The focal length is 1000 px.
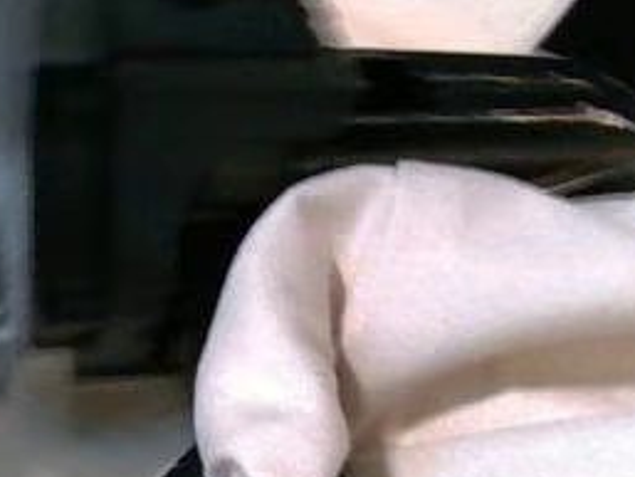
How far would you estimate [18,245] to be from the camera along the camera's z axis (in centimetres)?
11.0

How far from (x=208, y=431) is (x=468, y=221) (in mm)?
36

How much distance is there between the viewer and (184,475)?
3.23 inches

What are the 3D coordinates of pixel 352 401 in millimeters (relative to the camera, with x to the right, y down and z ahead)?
(3, 16, 97)

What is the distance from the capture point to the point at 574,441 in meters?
0.097

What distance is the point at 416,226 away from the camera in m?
0.102

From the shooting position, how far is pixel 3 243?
10.9 cm

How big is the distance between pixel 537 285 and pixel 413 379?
1.5cm

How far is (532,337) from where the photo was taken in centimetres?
9.9

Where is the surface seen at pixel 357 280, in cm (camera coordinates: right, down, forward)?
(0.4, 0.4, 9.9)

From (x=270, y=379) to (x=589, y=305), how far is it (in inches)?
1.34

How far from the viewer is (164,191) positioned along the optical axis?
11.7 cm

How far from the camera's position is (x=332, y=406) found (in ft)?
0.271

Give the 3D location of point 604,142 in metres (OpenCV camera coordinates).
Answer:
(0.035, -0.012, 0.135)

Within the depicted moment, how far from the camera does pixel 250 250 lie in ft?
0.315

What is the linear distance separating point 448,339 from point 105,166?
43 mm
